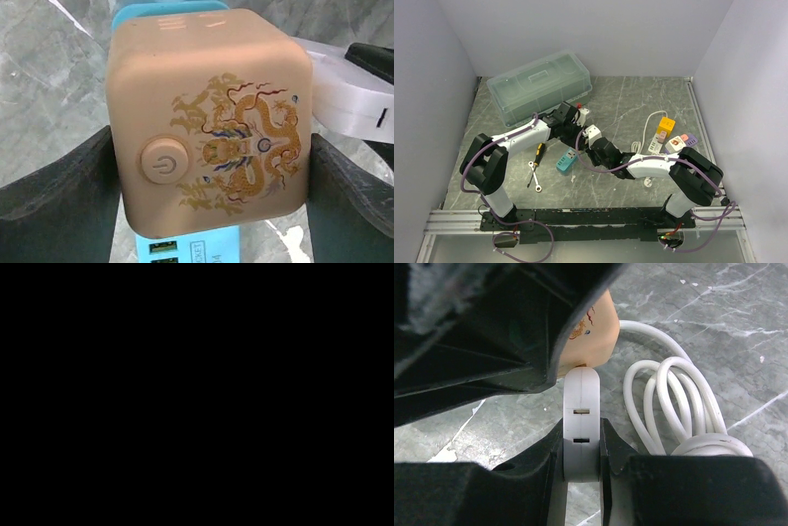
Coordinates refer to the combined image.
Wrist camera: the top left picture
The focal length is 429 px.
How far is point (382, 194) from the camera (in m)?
0.09
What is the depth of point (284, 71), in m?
0.11
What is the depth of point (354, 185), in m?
0.10
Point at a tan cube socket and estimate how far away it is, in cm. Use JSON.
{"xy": [212, 95], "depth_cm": 11.3}
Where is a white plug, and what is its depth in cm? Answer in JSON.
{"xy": [370, 100], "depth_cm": 13.1}
